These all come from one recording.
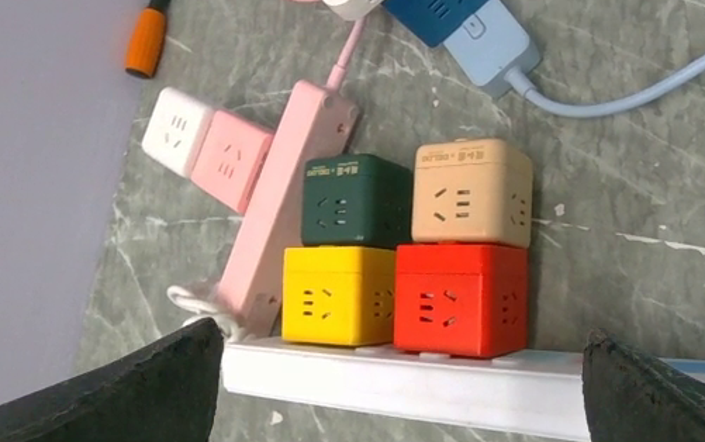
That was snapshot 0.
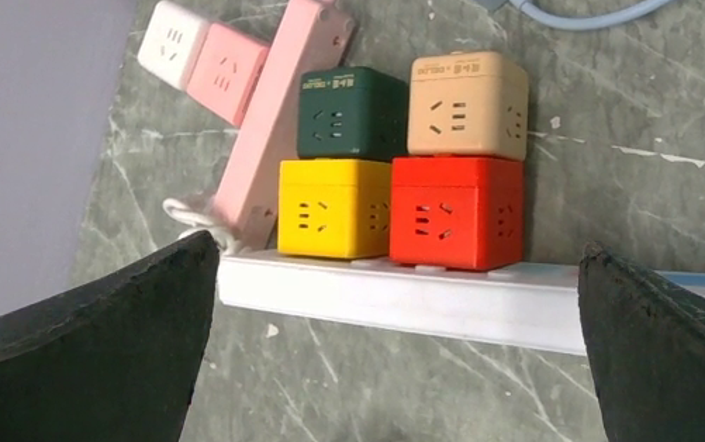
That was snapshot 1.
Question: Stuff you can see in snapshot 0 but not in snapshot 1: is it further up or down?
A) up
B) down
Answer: A) up

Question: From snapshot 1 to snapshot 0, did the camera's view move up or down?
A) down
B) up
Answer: B) up

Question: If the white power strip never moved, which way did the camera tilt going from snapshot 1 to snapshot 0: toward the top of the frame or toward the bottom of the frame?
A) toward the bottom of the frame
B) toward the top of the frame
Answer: B) toward the top of the frame

